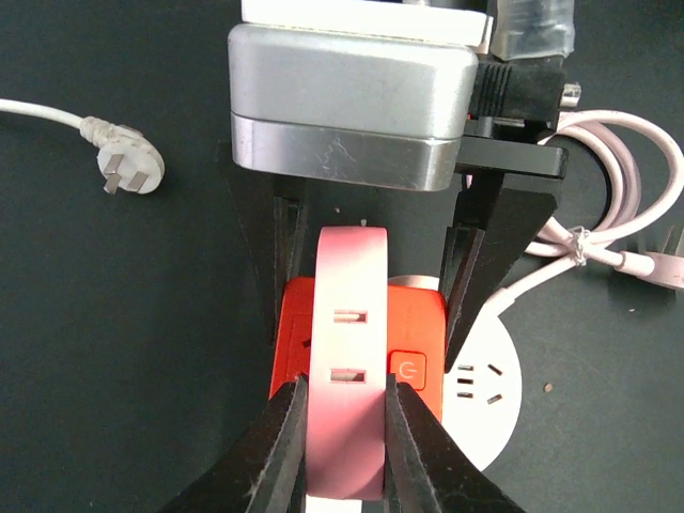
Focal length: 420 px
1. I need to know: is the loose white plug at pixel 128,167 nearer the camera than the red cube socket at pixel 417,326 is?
no
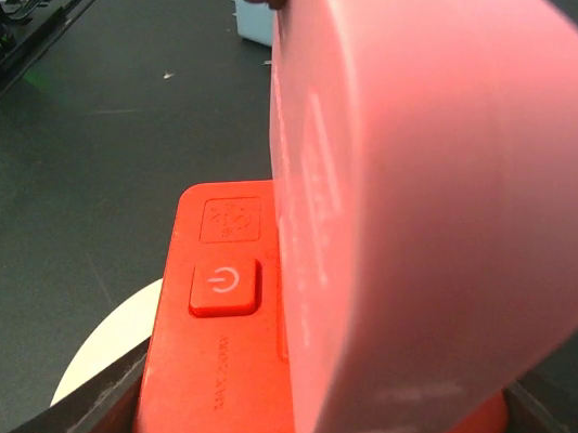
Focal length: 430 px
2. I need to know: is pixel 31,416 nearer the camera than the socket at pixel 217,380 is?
no
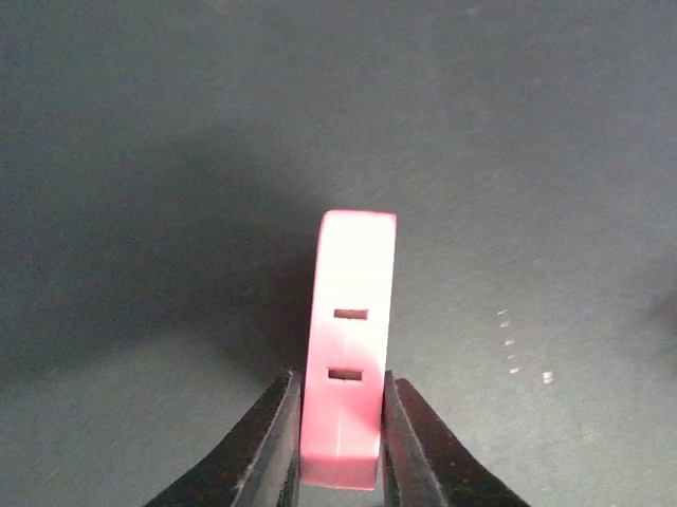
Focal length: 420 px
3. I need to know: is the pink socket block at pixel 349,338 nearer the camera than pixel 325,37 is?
yes
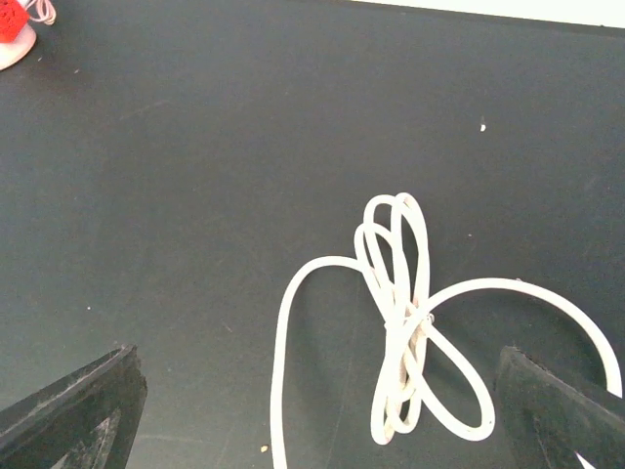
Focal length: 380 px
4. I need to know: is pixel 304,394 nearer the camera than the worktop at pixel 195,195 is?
yes
